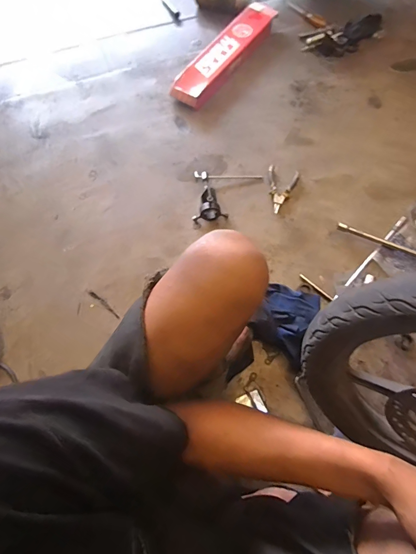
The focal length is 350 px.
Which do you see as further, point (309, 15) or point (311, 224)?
point (309, 15)

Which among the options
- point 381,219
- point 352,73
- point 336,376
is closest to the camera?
point 336,376

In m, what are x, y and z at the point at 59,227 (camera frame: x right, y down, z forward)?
(-0.413, -0.137, 0.986)

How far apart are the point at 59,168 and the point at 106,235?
10.91 inches

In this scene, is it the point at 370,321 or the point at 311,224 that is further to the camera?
the point at 311,224

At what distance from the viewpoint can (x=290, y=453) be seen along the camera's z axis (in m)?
0.349

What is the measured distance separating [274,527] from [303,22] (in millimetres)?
1478

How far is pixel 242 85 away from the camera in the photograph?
3.680ft

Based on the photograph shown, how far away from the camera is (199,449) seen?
385 mm

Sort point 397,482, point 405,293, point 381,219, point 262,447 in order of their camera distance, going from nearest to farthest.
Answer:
point 397,482
point 262,447
point 405,293
point 381,219

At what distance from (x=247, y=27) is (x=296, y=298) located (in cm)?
92.7

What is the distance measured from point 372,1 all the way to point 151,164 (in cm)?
106.5

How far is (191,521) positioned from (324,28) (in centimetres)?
149.2

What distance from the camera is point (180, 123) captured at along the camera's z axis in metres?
1.096

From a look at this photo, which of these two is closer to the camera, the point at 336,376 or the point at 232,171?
the point at 336,376

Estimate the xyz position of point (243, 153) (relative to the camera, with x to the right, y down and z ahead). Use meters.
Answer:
(0.106, -0.368, 1.051)

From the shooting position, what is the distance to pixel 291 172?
101.3 cm

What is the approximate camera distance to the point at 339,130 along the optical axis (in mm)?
1088

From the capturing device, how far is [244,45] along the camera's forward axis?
1164mm

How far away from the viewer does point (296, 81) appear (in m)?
1.153

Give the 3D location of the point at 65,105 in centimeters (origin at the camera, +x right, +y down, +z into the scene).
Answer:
(-45.9, -55.3, 113.8)

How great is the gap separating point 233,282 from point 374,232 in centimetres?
71.1

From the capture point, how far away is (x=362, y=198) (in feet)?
3.215
